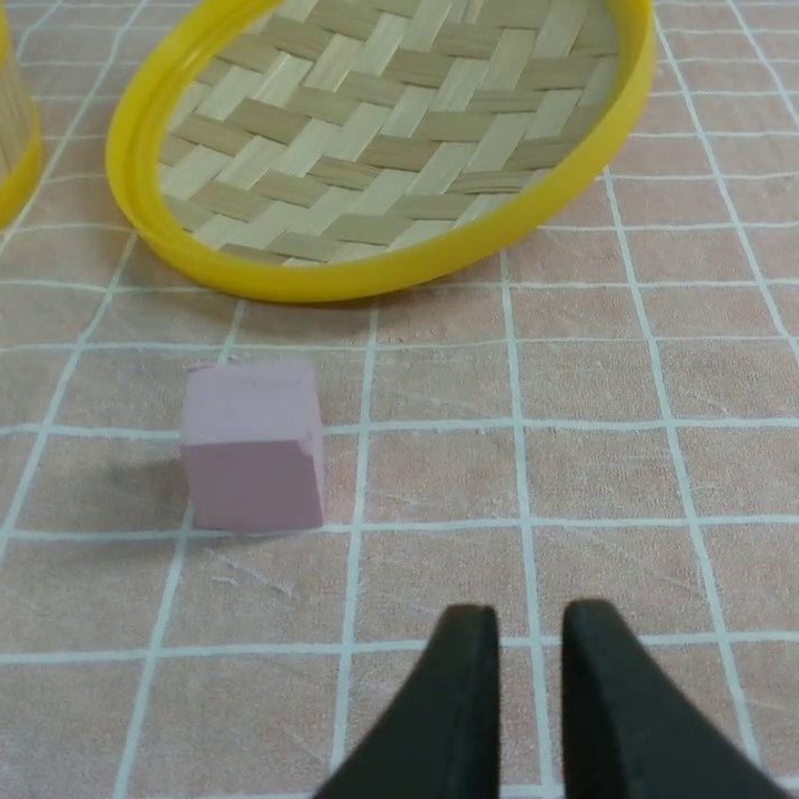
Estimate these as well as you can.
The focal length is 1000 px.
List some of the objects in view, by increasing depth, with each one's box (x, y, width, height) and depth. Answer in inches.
- pink cube: [181, 358, 143, 175]; 10.2 in
- yellow round woven basket: [107, 0, 548, 303]; 16.4 in

